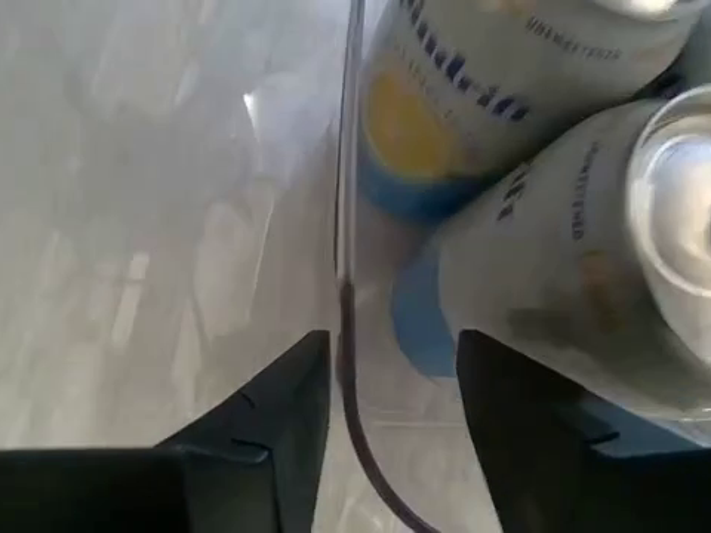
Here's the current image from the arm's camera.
Shift the hand to face the blue can at column 643, row 282: how much over and up or down? No need to be exact.
Answer: The move is 0.04 m right and 0.03 m up.
camera to the blue can at column 643, row 282 distance pls
No need to be exact.
Answer: The depth is 0.08 m.
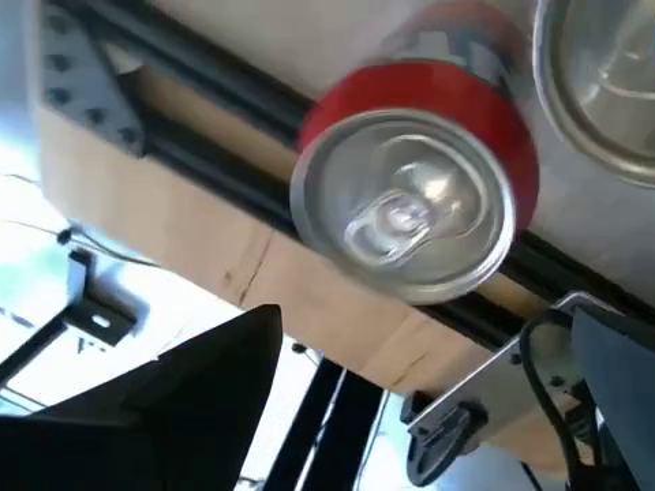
Shift the hand to face the red can at column 418, row 191: how much over and up or down? No need to be exact.
Answer: The move is 0.00 m left and 0.03 m up.
camera to the red can at column 418, row 191 distance pls
No need to be exact.
Answer: The depth is 0.11 m.
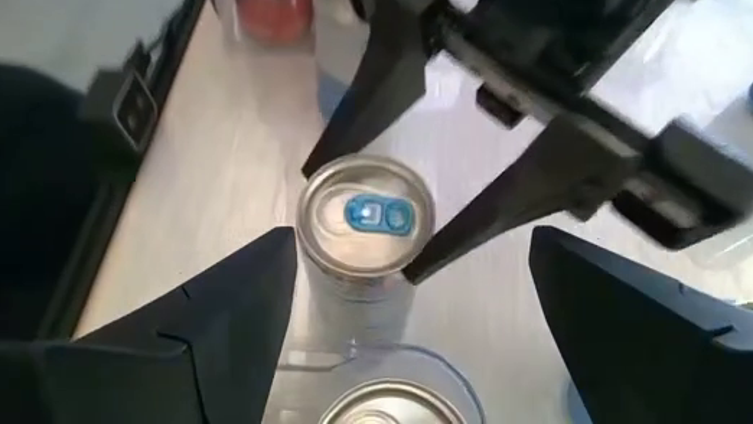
camera to the held can at column 359, row 225 distance pls
No need to be exact.
Answer: The depth is 0.16 m.
